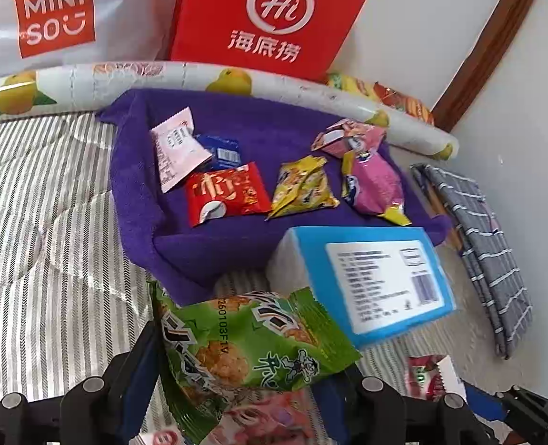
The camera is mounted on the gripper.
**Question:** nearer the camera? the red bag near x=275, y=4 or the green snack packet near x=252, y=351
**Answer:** the green snack packet

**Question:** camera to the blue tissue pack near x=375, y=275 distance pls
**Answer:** 0.197 m

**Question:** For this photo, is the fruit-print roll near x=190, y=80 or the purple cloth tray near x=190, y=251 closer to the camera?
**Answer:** the purple cloth tray

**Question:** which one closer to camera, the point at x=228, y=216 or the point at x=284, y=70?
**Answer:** the point at x=228, y=216

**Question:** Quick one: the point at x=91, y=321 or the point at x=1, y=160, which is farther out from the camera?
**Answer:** the point at x=1, y=160

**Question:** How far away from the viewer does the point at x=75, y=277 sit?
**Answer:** 0.170 m

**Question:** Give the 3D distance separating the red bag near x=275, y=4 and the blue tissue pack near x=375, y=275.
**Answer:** 0.321 m

